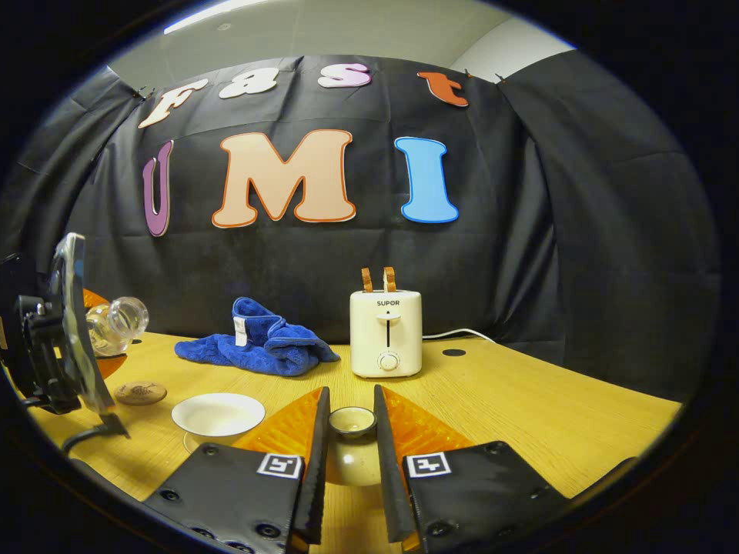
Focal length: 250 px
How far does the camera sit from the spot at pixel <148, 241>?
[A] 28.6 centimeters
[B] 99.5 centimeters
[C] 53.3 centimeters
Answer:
C
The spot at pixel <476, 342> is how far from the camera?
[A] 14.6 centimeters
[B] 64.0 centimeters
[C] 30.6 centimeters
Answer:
B
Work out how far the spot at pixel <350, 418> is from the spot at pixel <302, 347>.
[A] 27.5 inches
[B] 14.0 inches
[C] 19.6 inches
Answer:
B
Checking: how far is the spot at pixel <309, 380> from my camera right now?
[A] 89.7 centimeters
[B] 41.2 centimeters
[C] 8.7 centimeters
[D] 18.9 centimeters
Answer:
B
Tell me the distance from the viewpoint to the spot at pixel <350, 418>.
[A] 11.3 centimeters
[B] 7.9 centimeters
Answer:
A
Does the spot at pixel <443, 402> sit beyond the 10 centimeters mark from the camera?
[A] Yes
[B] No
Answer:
A
